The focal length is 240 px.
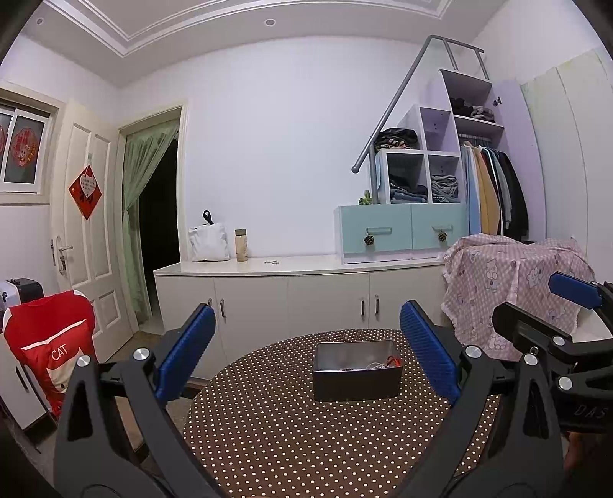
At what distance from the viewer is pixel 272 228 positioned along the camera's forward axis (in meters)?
1.505

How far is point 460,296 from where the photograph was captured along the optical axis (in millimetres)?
961

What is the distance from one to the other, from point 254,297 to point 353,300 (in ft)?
1.517

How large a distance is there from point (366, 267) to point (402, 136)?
0.727 meters

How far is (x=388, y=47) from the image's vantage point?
1.402 meters

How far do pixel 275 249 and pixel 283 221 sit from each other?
7.43 inches

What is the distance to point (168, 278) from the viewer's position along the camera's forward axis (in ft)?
3.574

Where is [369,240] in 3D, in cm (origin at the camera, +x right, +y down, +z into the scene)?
(29.4, 1.7, 111.4)

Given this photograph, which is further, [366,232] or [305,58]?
[305,58]

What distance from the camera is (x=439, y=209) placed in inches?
43.52

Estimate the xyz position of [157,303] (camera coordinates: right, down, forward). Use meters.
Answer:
(-1.524, 0.673, 1.995)

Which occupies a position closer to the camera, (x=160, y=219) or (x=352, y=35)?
(x=352, y=35)

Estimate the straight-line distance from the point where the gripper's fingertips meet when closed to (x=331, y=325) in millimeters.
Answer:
1015

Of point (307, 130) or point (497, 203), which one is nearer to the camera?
point (497, 203)

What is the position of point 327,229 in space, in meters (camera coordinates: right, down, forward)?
(0.121, -0.048, 1.497)

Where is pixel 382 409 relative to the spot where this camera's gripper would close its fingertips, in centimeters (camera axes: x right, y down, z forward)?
(11.5, 22.9, 15.0)

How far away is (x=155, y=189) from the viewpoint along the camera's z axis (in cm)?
187.6

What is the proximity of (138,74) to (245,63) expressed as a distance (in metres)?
1.239

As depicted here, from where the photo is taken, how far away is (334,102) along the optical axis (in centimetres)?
145.3

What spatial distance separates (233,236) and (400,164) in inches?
45.12

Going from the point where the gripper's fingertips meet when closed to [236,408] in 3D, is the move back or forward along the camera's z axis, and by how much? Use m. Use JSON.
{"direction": "forward", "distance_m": 0.162}

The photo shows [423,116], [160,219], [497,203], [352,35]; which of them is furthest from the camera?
[160,219]

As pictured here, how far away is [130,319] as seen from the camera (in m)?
1.680

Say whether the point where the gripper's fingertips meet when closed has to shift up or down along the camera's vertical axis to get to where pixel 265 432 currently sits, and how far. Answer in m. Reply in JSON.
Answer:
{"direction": "down", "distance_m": 0.238}

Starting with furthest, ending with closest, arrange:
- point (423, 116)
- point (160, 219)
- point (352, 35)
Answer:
point (160, 219) → point (352, 35) → point (423, 116)

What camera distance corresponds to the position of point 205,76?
4.886 feet

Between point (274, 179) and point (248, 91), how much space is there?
73.9 cm
